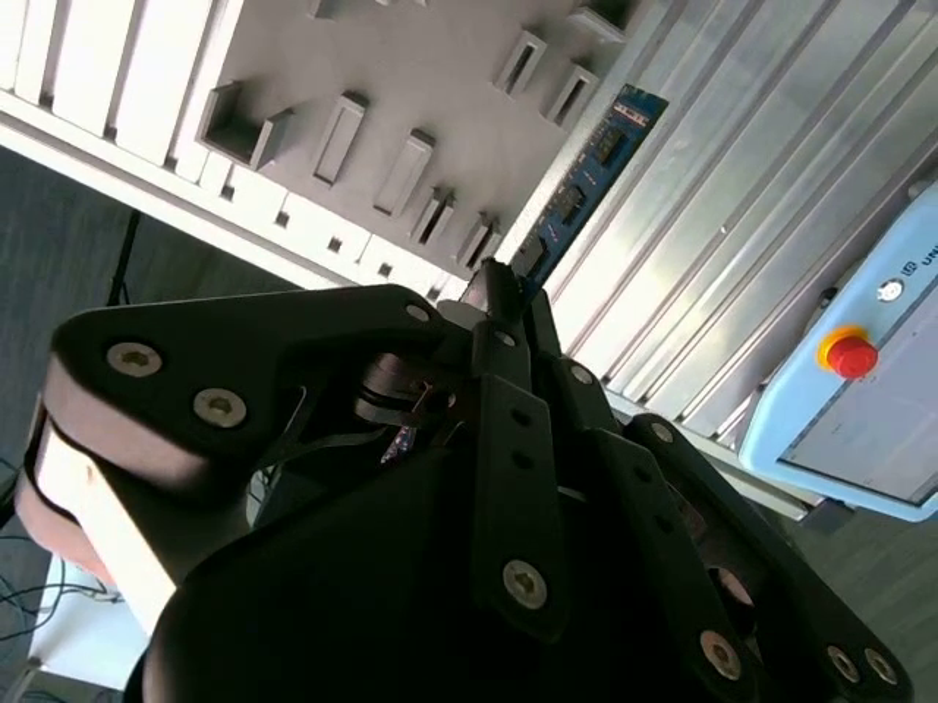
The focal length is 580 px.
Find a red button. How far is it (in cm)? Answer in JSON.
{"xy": [852, 358], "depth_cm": 39.7}
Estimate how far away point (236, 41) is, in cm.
34.5
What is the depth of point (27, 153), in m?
0.38
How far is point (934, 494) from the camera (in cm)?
50.4
